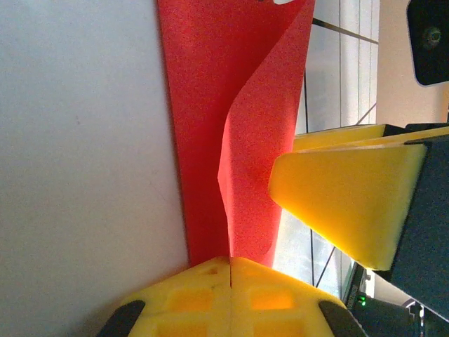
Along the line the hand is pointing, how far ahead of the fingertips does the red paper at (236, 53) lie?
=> 1.5 inches ahead.
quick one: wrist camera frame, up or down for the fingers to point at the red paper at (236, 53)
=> Go up to aim at the red paper at (236, 53).
